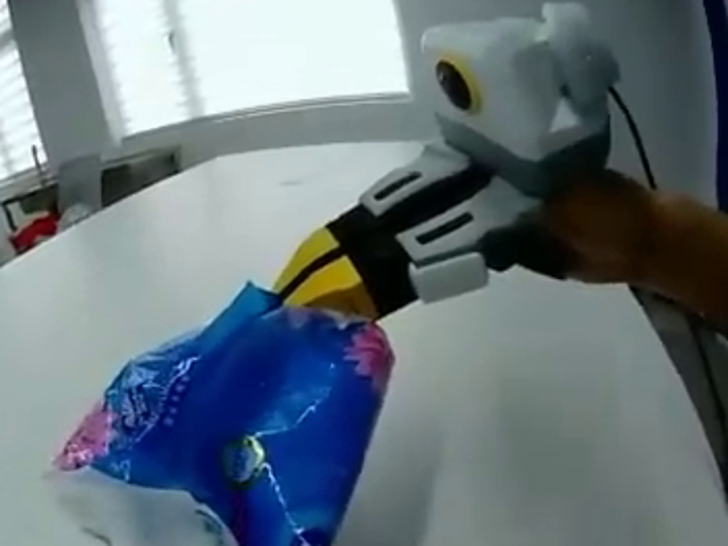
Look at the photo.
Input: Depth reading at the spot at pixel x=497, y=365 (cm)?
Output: approximately 33.0 centimetres
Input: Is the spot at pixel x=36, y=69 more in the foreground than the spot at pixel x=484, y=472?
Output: no
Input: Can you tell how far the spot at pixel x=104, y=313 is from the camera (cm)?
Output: approximately 45.9 centimetres
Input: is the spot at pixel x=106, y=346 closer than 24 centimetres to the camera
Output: no
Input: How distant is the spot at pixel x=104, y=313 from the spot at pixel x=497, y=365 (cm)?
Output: approximately 43.7 centimetres
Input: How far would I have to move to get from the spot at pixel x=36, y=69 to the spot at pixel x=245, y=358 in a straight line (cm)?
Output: approximately 309.7 centimetres
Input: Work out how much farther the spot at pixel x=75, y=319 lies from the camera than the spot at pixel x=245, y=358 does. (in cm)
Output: approximately 30.6 centimetres
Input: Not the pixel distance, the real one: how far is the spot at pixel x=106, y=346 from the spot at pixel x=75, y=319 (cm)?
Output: approximately 11.6 centimetres
